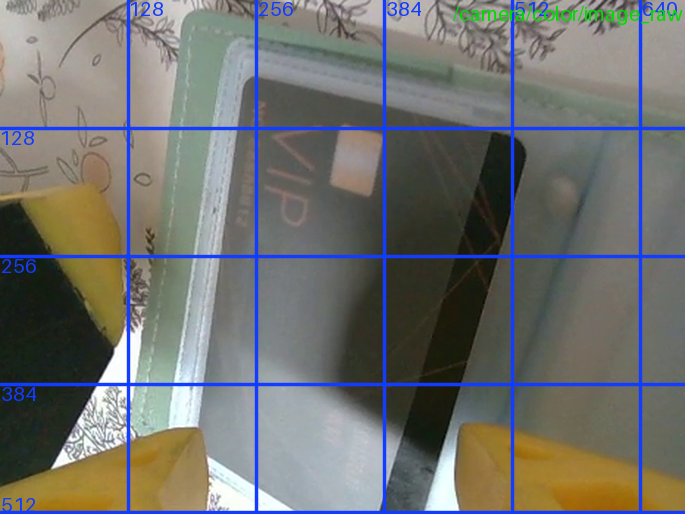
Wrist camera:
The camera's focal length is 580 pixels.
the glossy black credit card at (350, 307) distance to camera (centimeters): 11.4
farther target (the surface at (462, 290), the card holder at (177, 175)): card holder at (177, 175)
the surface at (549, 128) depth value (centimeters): 8.9
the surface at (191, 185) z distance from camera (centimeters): 13.4
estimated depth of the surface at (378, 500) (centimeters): 12.0
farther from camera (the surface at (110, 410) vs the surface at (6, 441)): surface at (110, 410)
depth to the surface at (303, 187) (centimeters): 11.5
